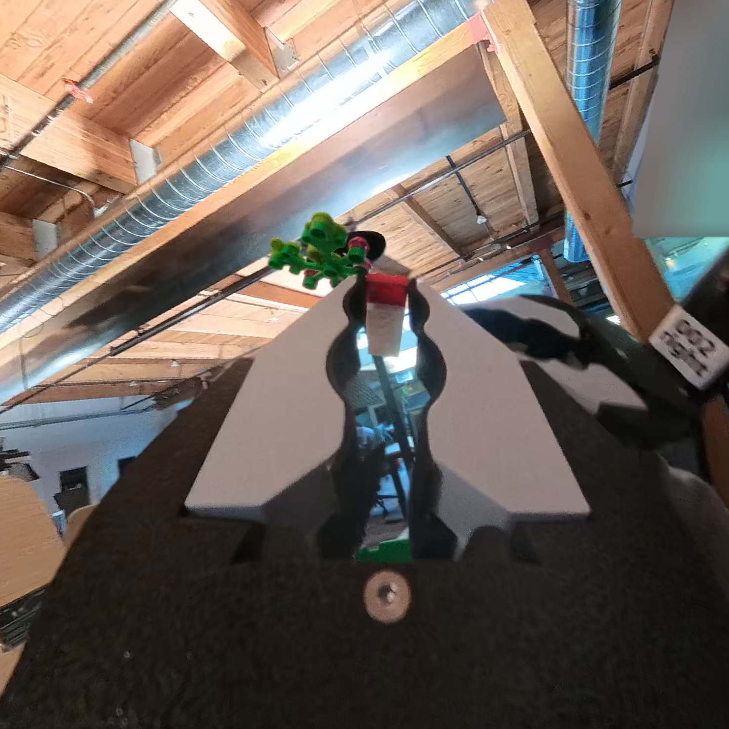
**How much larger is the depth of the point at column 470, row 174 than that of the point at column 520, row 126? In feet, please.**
around 3.6 feet

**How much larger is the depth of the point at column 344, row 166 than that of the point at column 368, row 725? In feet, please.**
around 7.6 feet

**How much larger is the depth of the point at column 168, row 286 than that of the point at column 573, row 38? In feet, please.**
around 4.0 feet

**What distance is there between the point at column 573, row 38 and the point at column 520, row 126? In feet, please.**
around 4.8 feet

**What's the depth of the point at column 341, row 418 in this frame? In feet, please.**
around 0.3 feet

